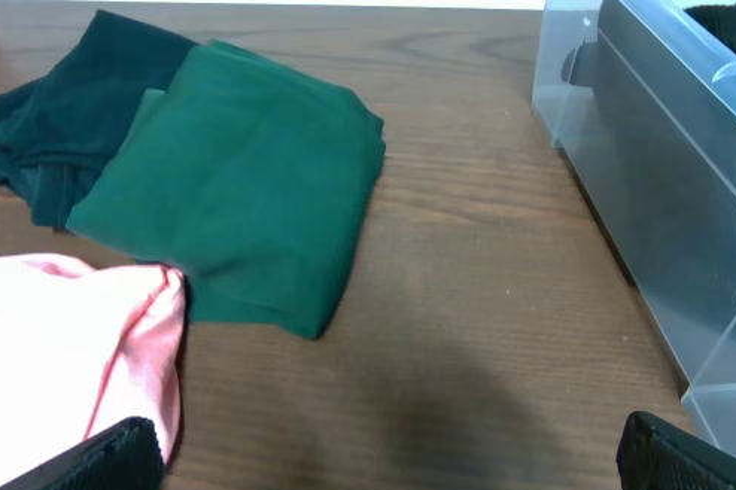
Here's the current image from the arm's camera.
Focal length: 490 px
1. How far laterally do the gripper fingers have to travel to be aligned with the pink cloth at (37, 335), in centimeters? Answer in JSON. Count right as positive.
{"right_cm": -14.2}
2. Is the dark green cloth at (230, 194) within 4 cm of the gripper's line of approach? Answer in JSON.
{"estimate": false}
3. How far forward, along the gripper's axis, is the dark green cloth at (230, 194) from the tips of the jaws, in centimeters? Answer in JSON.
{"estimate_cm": 15.9}
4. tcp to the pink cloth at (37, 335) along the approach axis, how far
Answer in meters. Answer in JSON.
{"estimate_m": 0.097}
